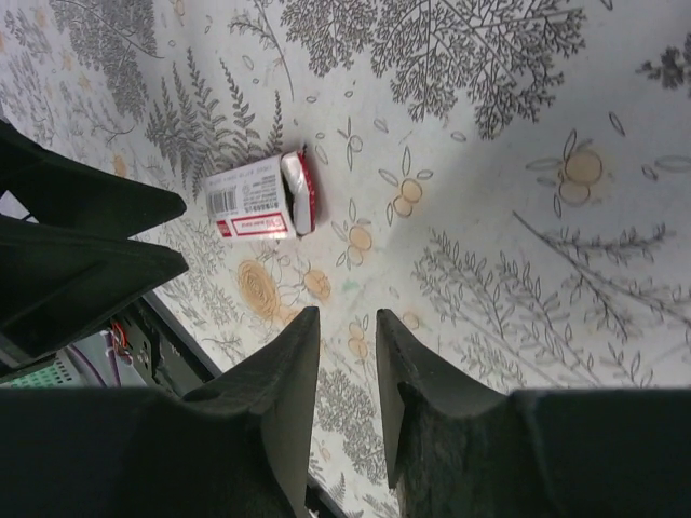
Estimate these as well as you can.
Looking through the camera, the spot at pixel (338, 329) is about 0.223 m away.
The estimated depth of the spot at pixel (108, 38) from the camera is 0.278 m.
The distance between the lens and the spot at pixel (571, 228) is 0.130 m.
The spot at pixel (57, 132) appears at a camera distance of 0.406 m.
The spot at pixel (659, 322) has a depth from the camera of 0.123 m.
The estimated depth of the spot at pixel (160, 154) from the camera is 0.285 m.
